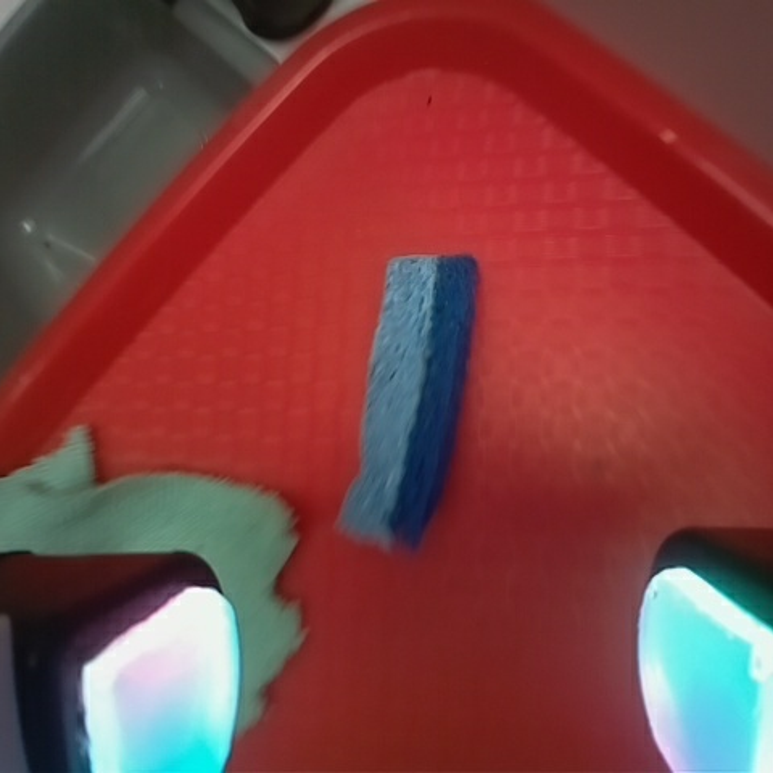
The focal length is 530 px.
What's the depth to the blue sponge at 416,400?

approximately 16.0cm

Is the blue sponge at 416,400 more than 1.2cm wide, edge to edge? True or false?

true

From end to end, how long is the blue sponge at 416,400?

approximately 8.9cm

